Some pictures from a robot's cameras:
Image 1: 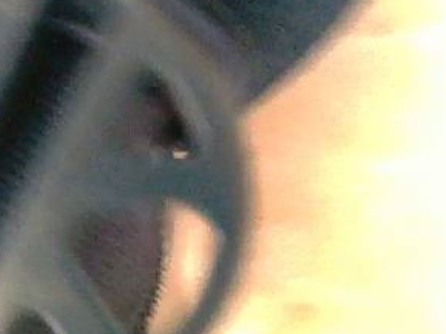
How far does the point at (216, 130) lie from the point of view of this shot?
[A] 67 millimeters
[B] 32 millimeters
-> A
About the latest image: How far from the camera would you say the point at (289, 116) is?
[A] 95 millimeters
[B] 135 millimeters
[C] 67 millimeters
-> B
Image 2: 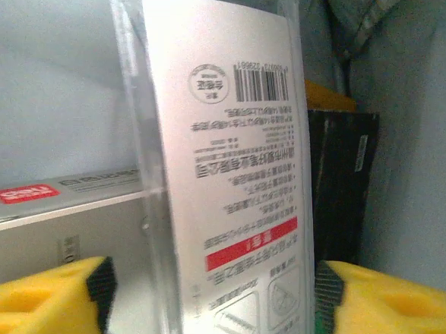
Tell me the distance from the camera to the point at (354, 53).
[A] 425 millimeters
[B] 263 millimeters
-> B
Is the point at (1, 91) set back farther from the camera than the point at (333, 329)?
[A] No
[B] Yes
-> B
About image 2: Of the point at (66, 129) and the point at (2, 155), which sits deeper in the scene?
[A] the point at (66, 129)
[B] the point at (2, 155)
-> A
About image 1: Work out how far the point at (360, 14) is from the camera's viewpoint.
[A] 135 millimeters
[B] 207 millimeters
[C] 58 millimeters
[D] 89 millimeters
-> A
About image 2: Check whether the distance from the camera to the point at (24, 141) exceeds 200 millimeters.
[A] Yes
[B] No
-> B
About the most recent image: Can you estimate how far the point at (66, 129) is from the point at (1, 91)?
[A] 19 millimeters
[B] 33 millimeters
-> B
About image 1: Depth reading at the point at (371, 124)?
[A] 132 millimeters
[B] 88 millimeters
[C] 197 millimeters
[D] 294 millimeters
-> A
